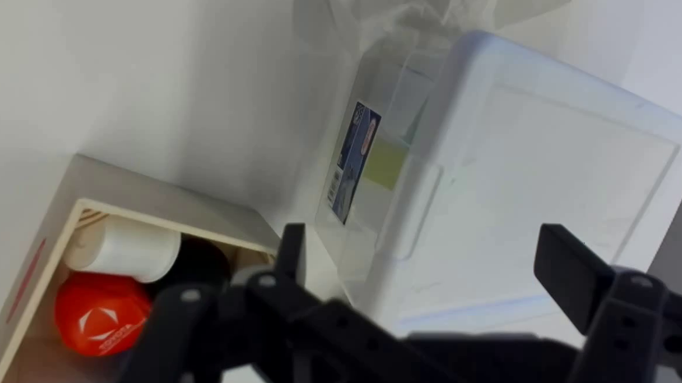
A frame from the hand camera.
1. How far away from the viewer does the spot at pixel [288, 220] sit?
Approx. 354 mm.
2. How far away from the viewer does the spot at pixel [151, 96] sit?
Approx. 265 mm.
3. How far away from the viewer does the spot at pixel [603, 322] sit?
Approx. 91 mm.
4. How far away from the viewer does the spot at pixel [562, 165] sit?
Approx. 297 mm.
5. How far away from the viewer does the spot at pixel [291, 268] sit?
Approx. 125 mm.
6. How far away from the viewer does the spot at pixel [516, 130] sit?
Approx. 257 mm.
